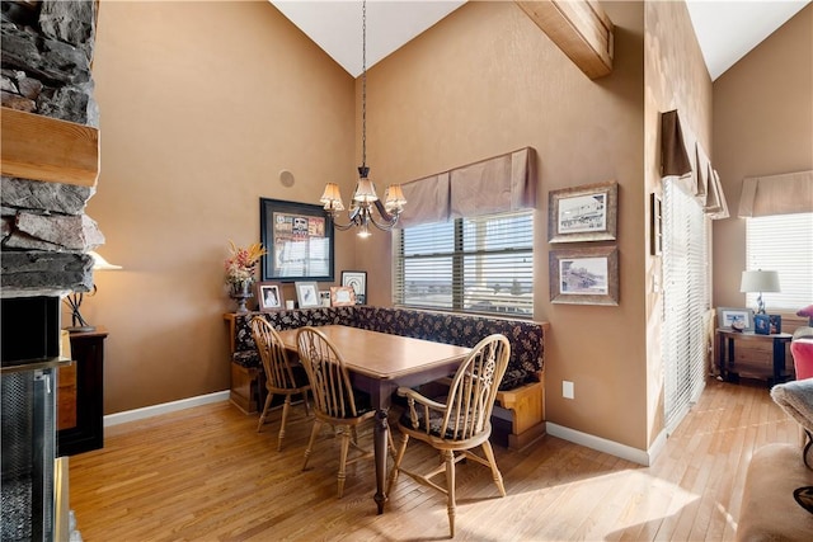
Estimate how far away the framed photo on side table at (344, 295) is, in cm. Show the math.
Edge pixels: (330, 296), (355, 296)
True size ≈ 30.5 cm
Size in pixels = 355 − 330 = 25 px
Focal length ≈ 370 px
Distance from the camera = focal length × true size / size in pixels = 370 × 30.5 / 25 = 451.4 cm
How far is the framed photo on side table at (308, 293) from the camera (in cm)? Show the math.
Edge pixels: (307, 281), (307, 308)
True size ≈ 30.1 cm
Size in pixels = 308 − 281 = 27 px
Distance from the camera = focal length × true size / size in pixels = 370 × 30.1 / 27 = 412.5 cm
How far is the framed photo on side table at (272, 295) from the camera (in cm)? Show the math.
Edge pixels: (269, 282), (269, 311)
True size ≈ 31.0 cm
Size in pixels = 311 − 282 = 29 px
Distance from the camera = focal length × true size / size in pixels = 370 × 31.0 / 29 = 395.5 cm
